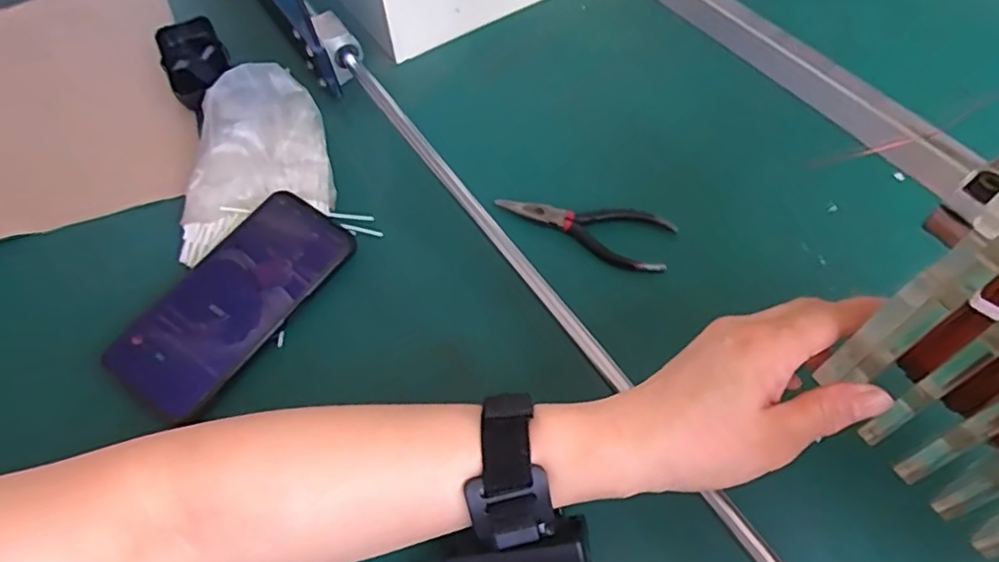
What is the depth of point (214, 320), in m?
0.40
